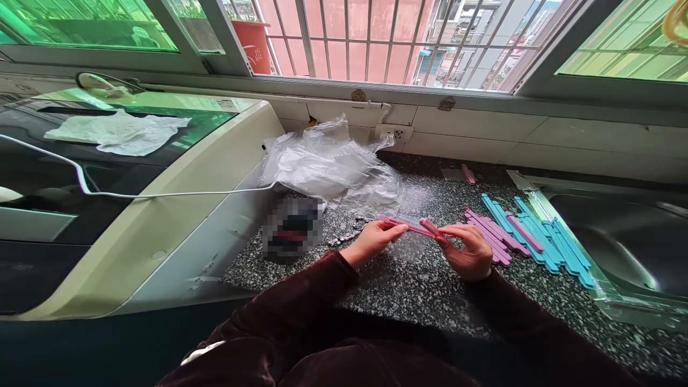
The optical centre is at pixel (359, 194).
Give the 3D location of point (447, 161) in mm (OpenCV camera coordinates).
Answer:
(310, -153, 600)

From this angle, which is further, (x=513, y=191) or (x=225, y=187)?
(x=513, y=191)

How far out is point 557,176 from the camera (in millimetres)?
550

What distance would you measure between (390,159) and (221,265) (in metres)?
0.596

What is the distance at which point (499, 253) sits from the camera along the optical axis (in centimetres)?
34.6

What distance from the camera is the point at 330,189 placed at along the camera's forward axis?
436mm

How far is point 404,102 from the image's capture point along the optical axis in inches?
18.62

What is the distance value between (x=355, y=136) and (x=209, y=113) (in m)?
0.367

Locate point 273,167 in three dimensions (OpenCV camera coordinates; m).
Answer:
(-0.204, -0.082, 0.400)

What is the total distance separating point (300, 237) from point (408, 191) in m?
0.317

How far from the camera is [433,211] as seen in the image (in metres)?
0.433

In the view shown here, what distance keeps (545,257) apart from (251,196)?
666 millimetres

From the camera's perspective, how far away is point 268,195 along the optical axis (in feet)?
1.393

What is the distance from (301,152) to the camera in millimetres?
429

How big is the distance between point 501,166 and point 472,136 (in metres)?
0.212

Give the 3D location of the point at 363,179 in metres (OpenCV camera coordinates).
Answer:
(0.008, -0.050, 0.458)

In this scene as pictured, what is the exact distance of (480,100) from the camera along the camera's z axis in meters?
0.435

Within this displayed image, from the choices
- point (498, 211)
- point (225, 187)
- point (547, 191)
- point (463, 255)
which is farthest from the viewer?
point (547, 191)

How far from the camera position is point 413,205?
0.446m

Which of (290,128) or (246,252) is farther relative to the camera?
(290,128)

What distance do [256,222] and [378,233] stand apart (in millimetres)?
324

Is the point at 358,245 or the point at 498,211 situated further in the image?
the point at 498,211

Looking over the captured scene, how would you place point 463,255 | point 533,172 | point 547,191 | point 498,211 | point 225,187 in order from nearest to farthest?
point 463,255
point 225,187
point 498,211
point 547,191
point 533,172
